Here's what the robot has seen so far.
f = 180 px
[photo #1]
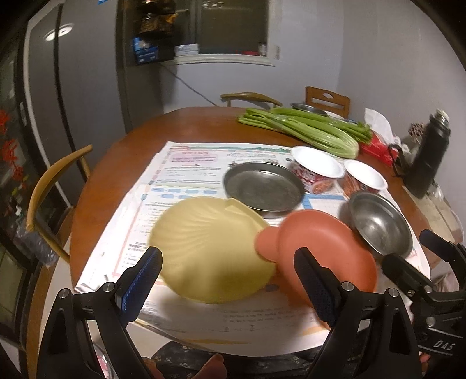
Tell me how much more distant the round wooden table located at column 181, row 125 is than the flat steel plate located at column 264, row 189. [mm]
About 242mm.
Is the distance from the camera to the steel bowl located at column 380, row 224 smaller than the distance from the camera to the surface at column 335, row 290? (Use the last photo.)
No.
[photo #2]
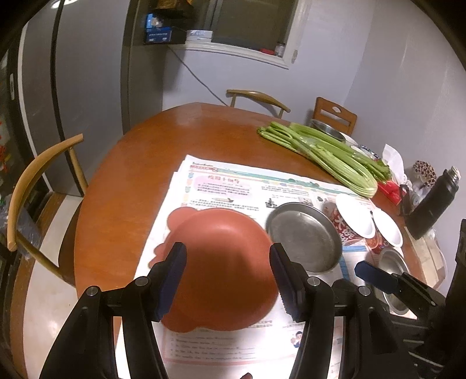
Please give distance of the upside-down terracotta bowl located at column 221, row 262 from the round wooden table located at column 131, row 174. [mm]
About 233mm.
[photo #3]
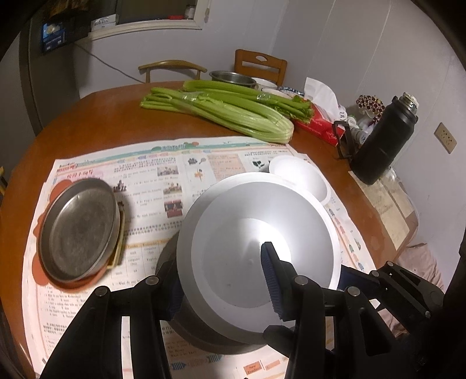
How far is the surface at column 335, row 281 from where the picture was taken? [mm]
About 99mm.
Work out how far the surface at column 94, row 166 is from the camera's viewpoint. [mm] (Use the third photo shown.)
About 252mm.
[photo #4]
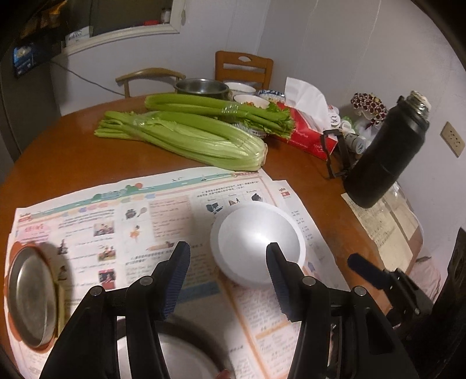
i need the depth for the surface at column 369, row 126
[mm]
About 499mm.
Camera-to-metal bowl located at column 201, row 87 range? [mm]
About 484mm.
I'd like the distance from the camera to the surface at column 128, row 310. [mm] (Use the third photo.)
About 63mm.
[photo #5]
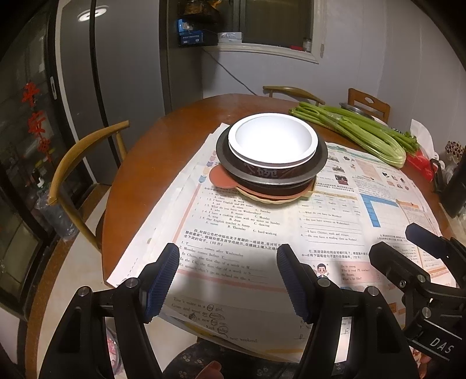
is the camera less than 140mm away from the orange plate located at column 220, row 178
No.
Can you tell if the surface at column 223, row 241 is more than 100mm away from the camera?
Yes.
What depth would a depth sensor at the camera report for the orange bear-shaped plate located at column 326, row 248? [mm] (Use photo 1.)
About 213mm.
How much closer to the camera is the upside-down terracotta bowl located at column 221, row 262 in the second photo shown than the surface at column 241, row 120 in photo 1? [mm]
365mm.
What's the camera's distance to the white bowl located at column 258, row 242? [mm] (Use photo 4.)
About 213mm.
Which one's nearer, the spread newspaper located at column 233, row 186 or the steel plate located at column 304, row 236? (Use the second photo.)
The steel plate.
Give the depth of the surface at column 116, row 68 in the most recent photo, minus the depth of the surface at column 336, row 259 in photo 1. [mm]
428mm.
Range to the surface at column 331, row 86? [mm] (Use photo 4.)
About 670mm.
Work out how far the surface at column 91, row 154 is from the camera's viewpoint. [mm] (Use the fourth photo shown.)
About 294mm.
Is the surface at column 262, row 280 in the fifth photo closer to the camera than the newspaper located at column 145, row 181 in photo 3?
Yes.
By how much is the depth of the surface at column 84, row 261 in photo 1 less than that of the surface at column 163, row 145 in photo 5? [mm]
161mm.
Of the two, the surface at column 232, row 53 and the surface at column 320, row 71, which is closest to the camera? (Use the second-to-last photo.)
The surface at column 320, row 71.
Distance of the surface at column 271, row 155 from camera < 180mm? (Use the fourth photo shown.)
No.
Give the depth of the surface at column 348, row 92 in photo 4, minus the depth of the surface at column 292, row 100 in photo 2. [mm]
-645mm.
